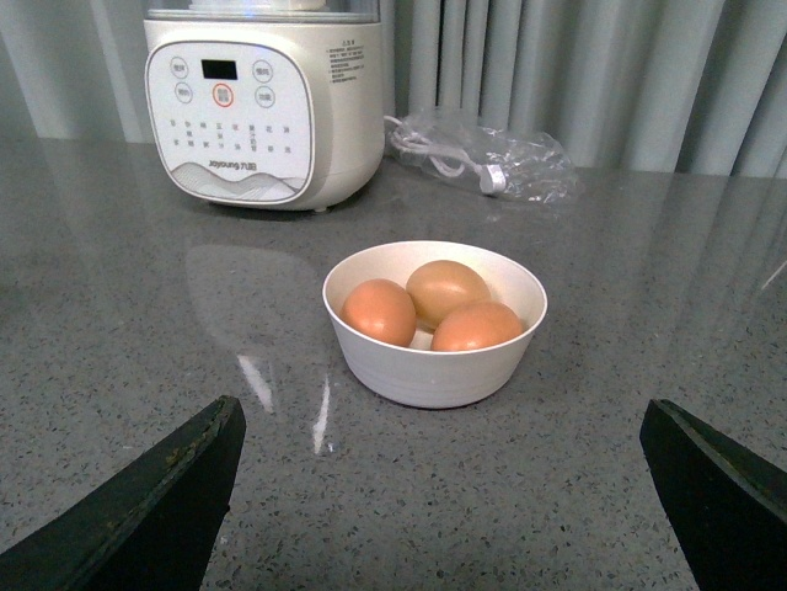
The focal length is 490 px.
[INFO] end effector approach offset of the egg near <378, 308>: 147 mm
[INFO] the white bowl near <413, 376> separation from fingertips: 127 mm
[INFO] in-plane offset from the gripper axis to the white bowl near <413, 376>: right 1 mm, down 74 mm
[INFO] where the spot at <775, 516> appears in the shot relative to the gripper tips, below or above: below
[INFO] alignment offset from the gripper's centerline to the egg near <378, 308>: left 17 mm, down 63 mm
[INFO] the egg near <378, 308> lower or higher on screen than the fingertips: higher
